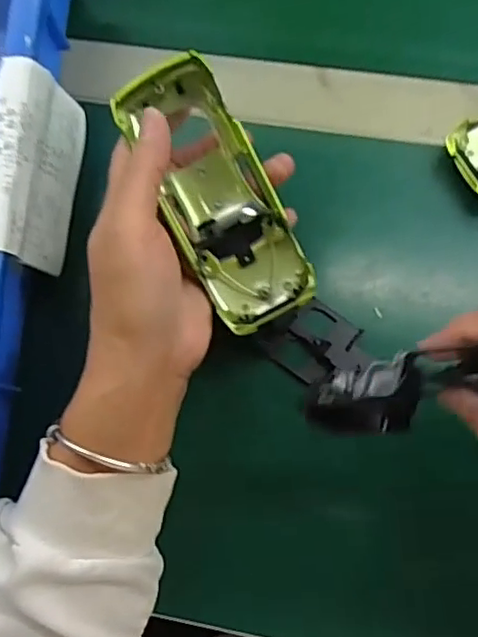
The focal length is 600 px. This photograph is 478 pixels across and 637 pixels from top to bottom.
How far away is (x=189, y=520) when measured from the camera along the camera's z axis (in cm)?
35.2

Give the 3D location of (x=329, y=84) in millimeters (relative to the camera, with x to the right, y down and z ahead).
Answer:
(56, -144, 396)

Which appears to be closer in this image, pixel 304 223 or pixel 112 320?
pixel 112 320

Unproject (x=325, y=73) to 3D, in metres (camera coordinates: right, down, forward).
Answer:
(0.053, -0.150, 0.394)

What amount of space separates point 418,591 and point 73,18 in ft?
1.412

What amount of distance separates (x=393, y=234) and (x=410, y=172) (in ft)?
0.131

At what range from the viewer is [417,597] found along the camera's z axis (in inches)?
14.13

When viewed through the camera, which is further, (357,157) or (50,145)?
(357,157)

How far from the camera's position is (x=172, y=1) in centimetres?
44.6

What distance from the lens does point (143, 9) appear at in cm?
43.9

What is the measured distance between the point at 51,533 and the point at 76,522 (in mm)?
13

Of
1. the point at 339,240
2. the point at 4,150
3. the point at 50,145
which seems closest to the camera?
the point at 4,150

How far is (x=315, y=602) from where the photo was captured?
358 millimetres

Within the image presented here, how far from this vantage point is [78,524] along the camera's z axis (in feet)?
0.894

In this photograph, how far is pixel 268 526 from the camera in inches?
14.41

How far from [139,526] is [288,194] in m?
0.215

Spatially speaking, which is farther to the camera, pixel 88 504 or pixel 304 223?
pixel 304 223

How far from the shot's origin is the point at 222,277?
32.4 cm

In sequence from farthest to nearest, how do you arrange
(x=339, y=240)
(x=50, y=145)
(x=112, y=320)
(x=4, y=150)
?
(x=339, y=240) → (x=50, y=145) → (x=4, y=150) → (x=112, y=320)

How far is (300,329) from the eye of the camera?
35.1cm

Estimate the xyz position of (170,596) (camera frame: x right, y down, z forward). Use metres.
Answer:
(-0.040, 0.162, 0.337)

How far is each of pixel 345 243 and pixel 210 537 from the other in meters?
0.197
